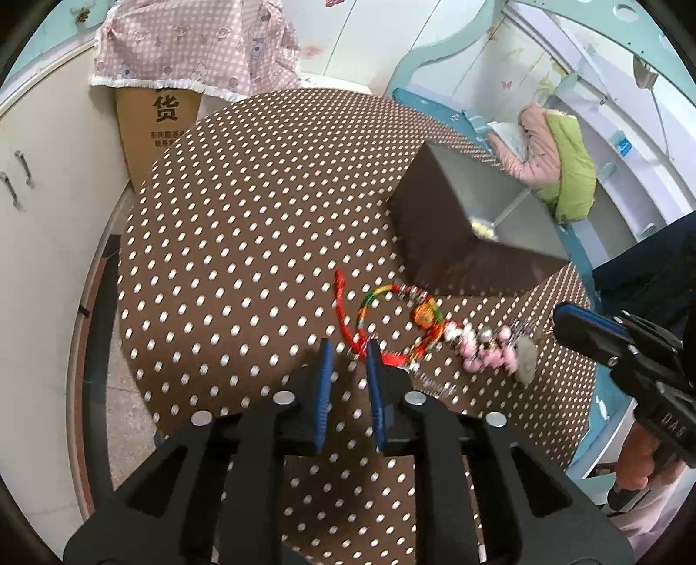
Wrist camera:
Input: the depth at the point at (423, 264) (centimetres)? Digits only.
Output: 17.3
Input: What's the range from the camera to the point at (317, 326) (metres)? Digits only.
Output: 0.149
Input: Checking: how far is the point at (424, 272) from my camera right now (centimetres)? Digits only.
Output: 17.3
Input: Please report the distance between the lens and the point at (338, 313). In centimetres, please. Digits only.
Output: 15.7
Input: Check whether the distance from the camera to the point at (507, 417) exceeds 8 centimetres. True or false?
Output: true
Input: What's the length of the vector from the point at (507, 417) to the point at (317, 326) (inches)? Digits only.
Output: 6.3
